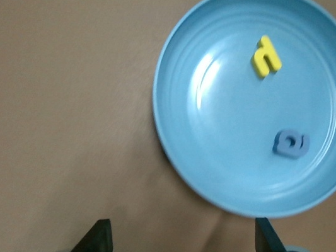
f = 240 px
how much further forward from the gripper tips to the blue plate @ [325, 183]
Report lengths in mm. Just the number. 54
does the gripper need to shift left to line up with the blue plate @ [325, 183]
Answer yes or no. no
